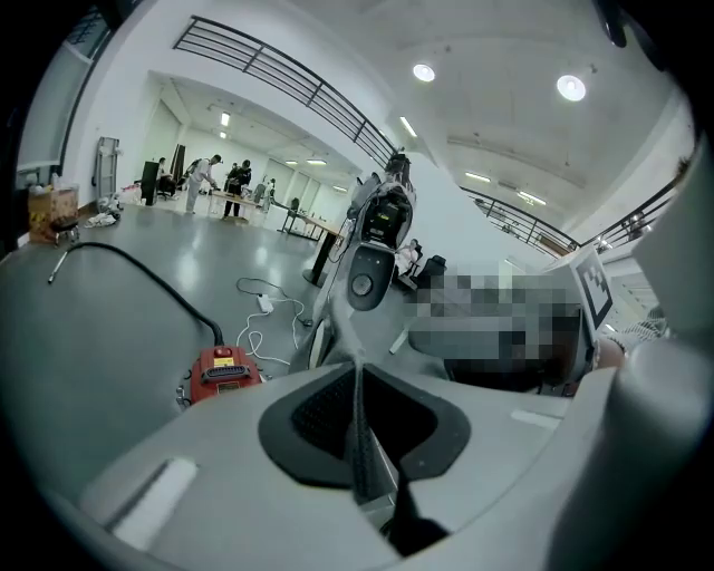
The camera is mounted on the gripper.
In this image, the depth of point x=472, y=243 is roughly 3585 mm.
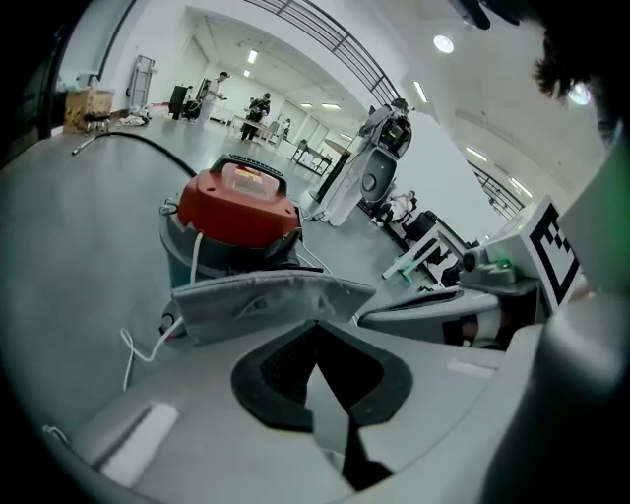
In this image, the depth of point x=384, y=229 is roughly 3604 mm.
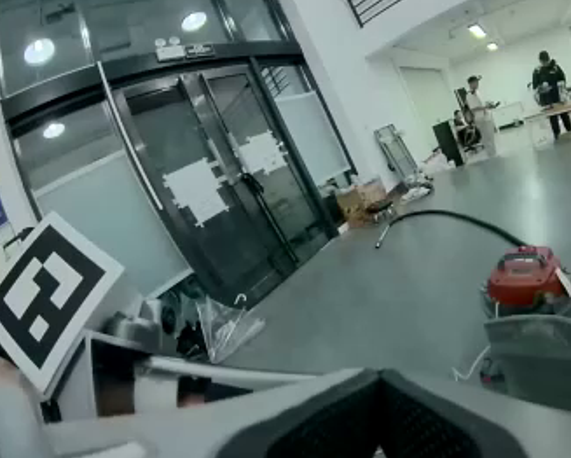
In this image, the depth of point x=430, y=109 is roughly 5474 mm.
